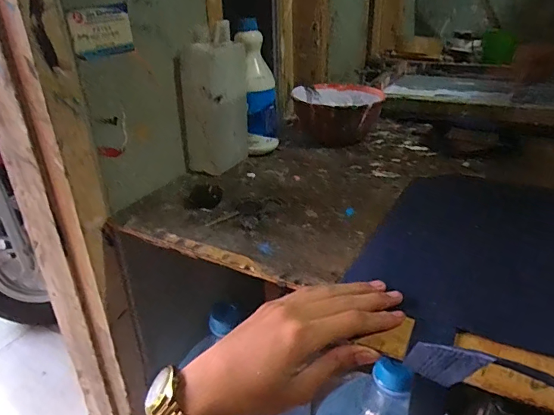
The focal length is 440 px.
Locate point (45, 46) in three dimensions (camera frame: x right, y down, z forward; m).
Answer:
(-0.244, -0.170, 0.462)

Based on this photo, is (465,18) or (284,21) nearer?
(284,21)

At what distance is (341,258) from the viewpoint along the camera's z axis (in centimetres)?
49.3

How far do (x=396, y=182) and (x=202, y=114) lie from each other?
0.306 meters

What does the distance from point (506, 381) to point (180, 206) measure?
0.432 meters

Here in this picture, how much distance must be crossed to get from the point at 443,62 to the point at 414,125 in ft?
2.083

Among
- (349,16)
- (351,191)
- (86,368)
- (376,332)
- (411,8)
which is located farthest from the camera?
(411,8)

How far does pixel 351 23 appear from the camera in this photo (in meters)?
1.236

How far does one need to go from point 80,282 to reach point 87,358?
0.157 metres

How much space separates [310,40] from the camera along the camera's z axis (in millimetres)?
1112

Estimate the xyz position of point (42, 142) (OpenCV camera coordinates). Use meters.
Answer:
(-0.269, -0.075, 0.503)

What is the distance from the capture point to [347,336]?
1.057 feet

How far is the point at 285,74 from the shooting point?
44.94 inches

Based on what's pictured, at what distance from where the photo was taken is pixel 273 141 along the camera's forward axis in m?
0.772

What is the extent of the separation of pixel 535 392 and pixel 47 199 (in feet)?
1.749

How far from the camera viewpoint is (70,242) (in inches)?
22.86

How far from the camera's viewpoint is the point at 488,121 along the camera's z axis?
86.3cm

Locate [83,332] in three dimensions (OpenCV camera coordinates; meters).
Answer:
(-0.293, 0.190, 0.665)

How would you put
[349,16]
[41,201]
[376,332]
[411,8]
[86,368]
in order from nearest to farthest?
[376,332], [41,201], [86,368], [349,16], [411,8]

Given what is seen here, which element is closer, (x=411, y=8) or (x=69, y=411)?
(x=69, y=411)

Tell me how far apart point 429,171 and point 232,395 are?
1.686 feet

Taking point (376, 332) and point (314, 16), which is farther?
point (314, 16)

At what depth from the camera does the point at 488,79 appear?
126.4 centimetres
